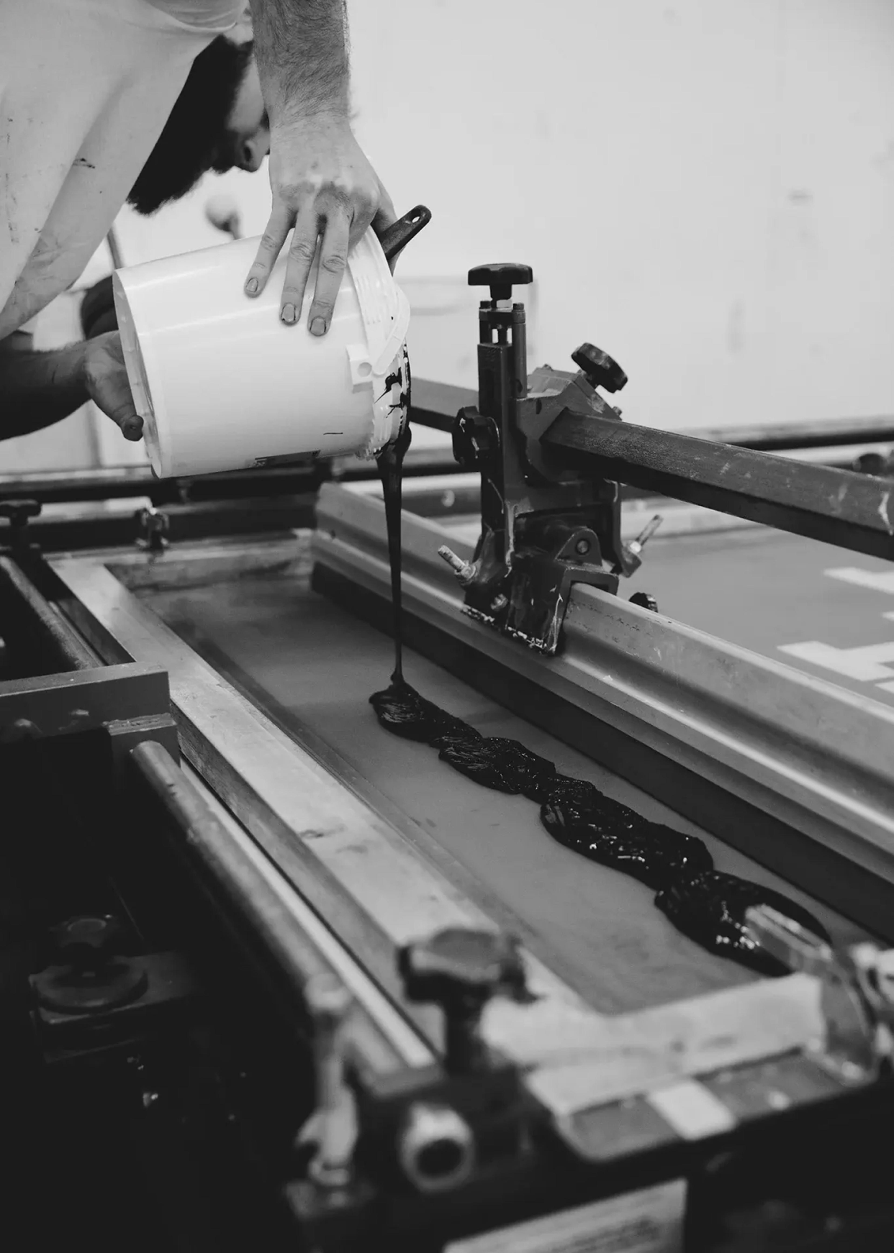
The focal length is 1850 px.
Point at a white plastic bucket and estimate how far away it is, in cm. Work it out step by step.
Position in the image: (259, 361)
Endpoints: (124, 353), (407, 369)
Size in the image = sqrt((407 - 124)**2 + (369 - 353)**2) = 283 px
Actual size ~ 20.3 cm
Distance = focal length * actual size / size in the image = 1850 * 20.3 / 283 = 132.7 cm
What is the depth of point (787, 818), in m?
1.23
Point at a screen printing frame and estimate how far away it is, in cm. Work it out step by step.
Position in the image: (418, 896)
Endpoints: (49, 564), (731, 1128)
Size in the image = sqrt((731 - 49)**2 + (1128 - 564)**2) = 885 px
Actual size ~ 50.2 cm
Distance = focal length * actual size / size in the image = 1850 * 50.2 / 885 = 104.9 cm
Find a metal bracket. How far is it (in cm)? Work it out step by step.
Position in the image: (535, 480)
Endpoints: (516, 266), (550, 653)
Size in the image = sqrt((550 - 516)**2 + (653 - 266)**2) = 388 px
Actual size ~ 31.6 cm
Distance = focal length * actual size / size in the image = 1850 * 31.6 / 388 = 150.7 cm
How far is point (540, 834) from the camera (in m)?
1.30
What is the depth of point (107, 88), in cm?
163.7
